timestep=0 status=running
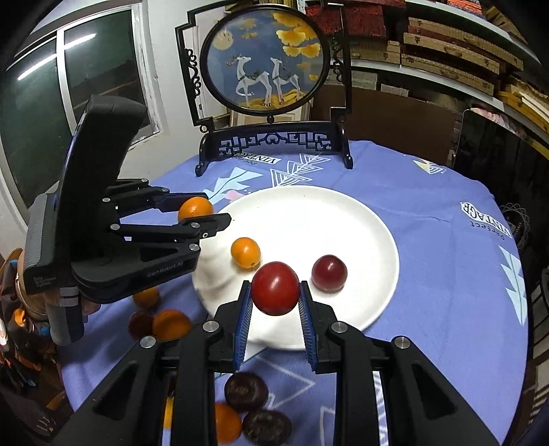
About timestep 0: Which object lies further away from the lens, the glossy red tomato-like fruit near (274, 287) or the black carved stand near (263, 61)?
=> the black carved stand
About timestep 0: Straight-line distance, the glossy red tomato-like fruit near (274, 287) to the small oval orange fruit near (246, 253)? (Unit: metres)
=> roughly 0.14 m
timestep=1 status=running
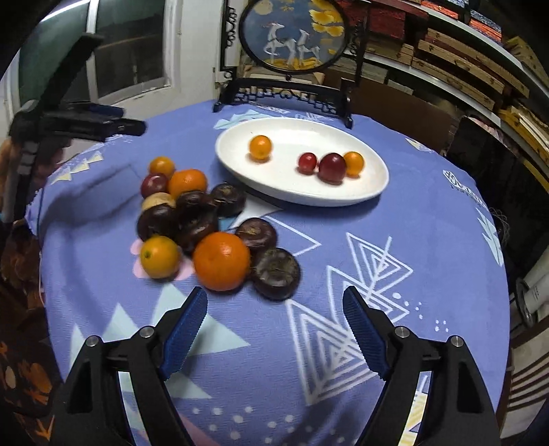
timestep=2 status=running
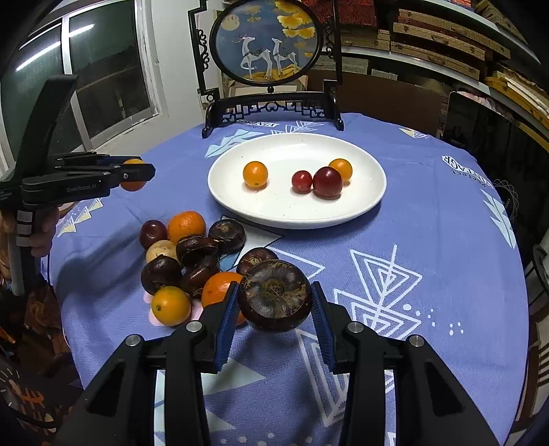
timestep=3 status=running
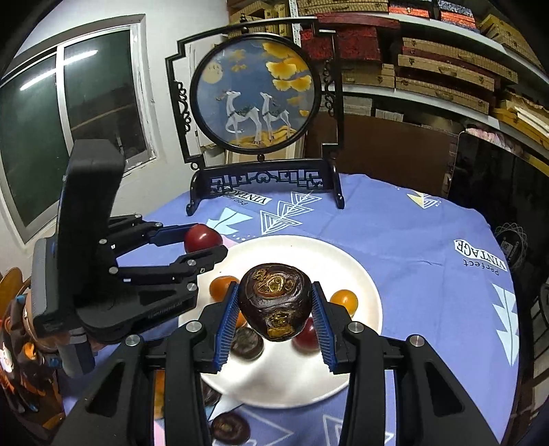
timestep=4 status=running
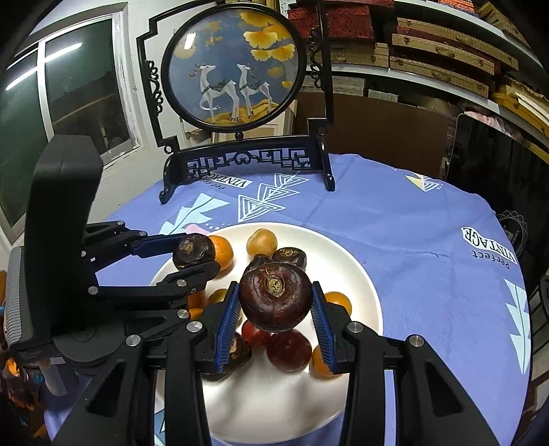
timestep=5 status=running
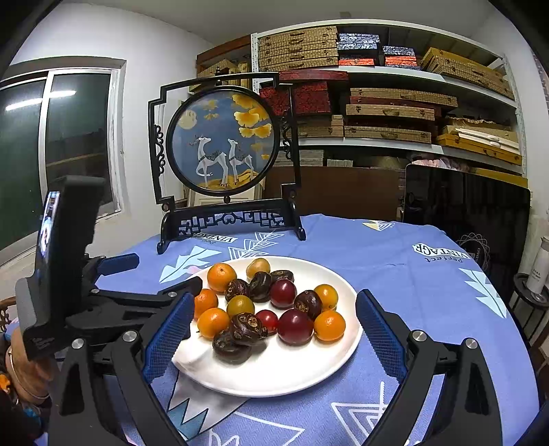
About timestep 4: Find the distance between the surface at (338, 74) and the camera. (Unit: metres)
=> roughly 0.85 m
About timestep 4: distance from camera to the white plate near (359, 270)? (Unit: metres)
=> roughly 0.21 m
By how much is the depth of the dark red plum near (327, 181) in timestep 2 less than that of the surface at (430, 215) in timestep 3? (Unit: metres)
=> 0.16 m
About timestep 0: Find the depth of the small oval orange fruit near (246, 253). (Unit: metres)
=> roughly 0.24 m
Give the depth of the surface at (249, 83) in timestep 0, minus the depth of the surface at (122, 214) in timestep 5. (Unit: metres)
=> -0.72 m
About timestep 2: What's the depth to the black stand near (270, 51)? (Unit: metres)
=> roughly 0.41 m
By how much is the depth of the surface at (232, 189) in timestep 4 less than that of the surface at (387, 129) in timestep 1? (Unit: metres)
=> 0.11 m
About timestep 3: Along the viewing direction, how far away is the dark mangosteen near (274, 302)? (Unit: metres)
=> roughly 0.10 m
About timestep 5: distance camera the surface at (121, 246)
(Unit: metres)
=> roughly 1.13 m
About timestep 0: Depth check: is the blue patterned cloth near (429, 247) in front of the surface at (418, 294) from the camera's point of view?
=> no
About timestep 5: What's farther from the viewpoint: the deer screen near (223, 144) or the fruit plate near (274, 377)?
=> the deer screen
